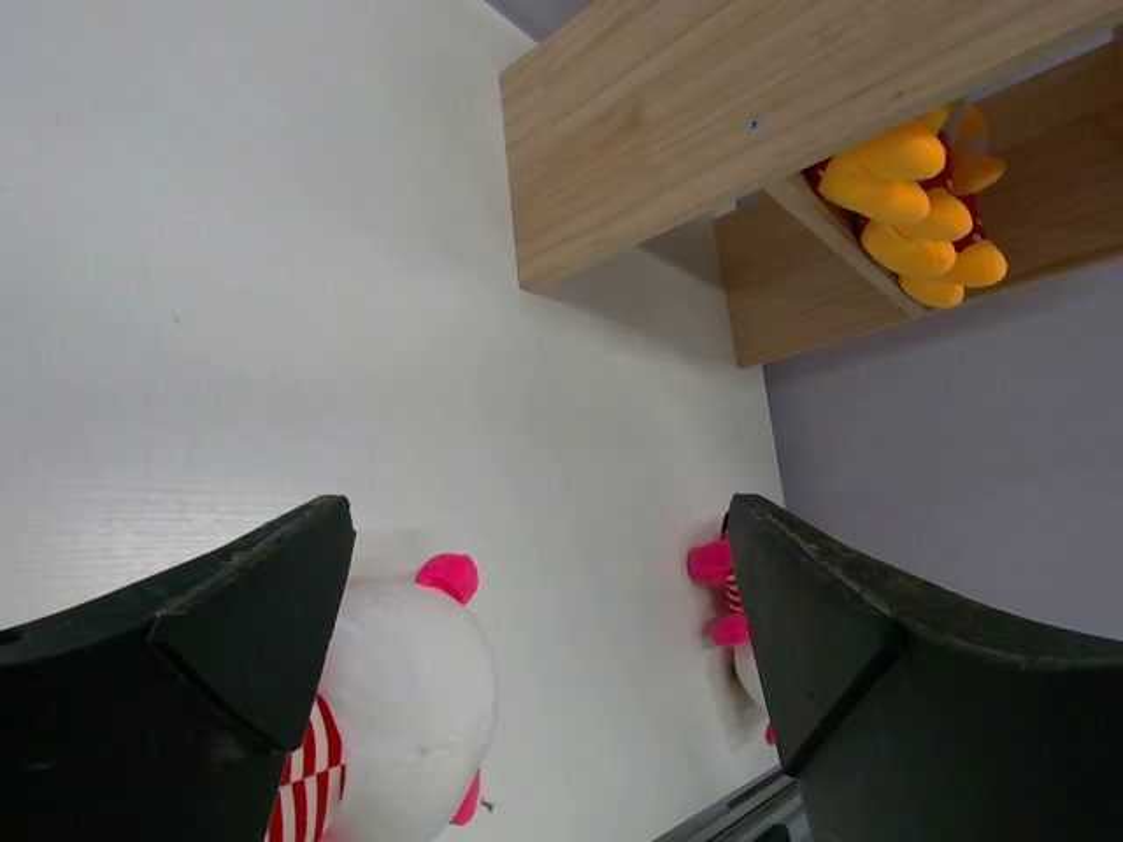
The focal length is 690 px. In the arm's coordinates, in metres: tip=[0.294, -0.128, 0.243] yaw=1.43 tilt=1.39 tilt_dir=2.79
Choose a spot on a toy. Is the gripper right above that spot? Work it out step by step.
Toy: at (383, 767)
Going straight down, the gripper lands at: (139, 610)
Error right in the picture: about 0.085 m
Error up in the picture: about -0.062 m
Picture right, in the arm's axes = (cos(yaw), sin(yaw)) = (cos(1.43), sin(1.43)) = (0.140, 0.990)
Picture up, in the arm's axes = (-sin(yaw), cos(yaw)) = (-0.990, 0.140)
Move = error right * picture right + error up * picture up = 0.085 * (0.140, 0.990) + (-0.062) * (-0.990, 0.140) = (0.073, 0.075) m
Target = tip + move = (0.294, -0.128) + (0.073, 0.075) = (0.367, -0.053) m
Distance to move = sqrt(0.073^2 + 0.075^2) = 0.105 m
Lined up (within 0.02 m)? 0.105 >= 0.02, so no
